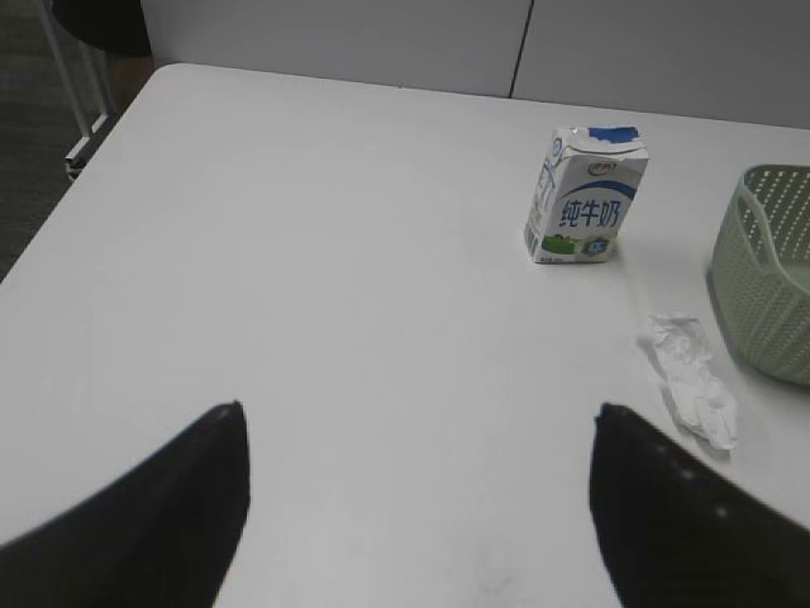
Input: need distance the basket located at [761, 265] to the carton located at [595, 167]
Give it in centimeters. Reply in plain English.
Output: In the real scene, the basket located at [761, 265] and the carton located at [595, 167] are separated by 12.8 cm, point to point.
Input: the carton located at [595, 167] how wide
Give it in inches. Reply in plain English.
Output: The breadth of the carton located at [595, 167] is about 2.9 in.
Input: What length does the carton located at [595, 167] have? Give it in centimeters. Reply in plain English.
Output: Tip to tip, the carton located at [595, 167] measures about 11.1 cm.
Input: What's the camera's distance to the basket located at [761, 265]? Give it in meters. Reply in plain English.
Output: The basket located at [761, 265] has a depth from the camera of 0.421 m.
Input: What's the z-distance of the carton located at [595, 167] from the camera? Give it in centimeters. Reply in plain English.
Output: The camera sees the carton located at [595, 167] at a depth of 45.5 cm.
